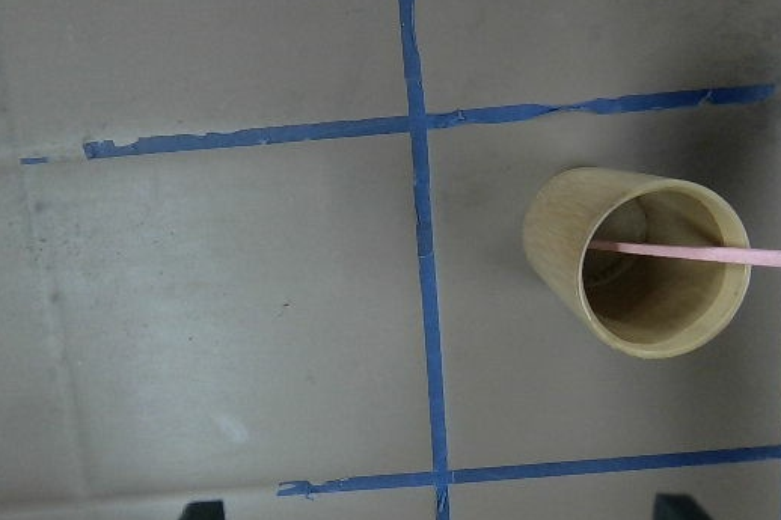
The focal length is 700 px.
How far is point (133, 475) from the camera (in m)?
0.476
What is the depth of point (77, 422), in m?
0.469
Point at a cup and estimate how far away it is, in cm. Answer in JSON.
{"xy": [649, 306], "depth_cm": 37.9}
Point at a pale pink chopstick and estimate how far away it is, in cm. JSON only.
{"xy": [750, 256], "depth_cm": 30.9}
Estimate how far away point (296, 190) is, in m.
0.439
